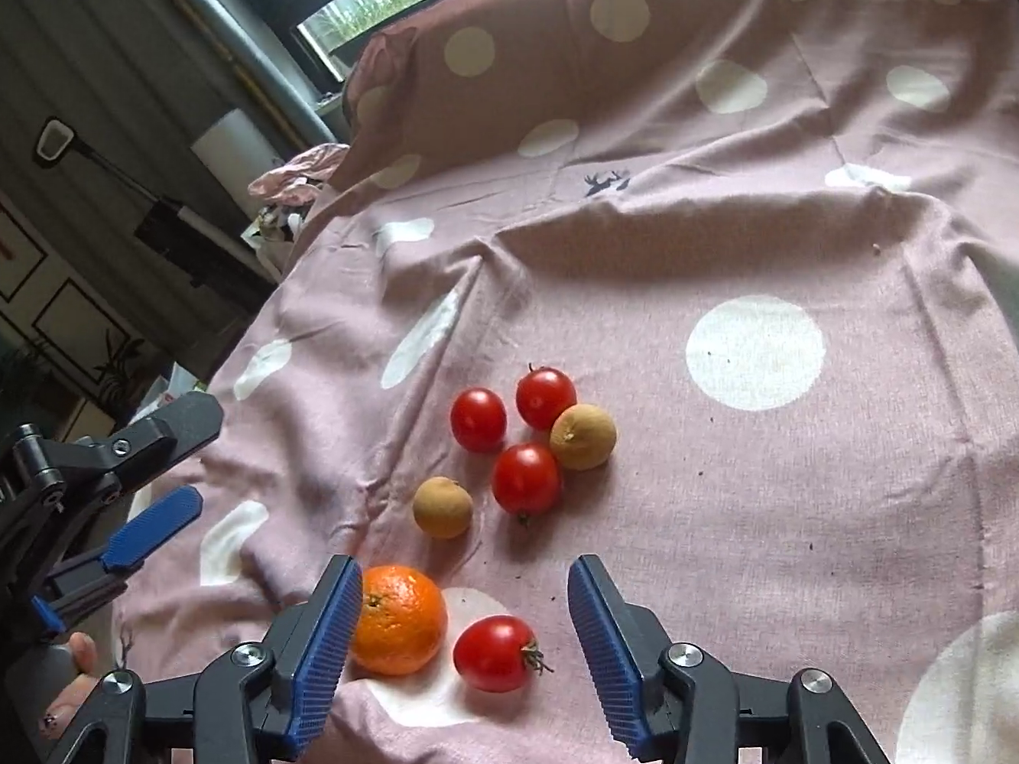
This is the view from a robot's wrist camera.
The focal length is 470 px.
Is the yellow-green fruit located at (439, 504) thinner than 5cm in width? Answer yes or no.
yes
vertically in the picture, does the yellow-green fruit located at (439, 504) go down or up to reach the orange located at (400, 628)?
down
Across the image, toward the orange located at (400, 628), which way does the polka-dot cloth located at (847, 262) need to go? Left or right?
left
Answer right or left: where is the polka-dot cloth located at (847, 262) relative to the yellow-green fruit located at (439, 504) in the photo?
right
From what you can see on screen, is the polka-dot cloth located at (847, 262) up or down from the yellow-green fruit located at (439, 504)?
up
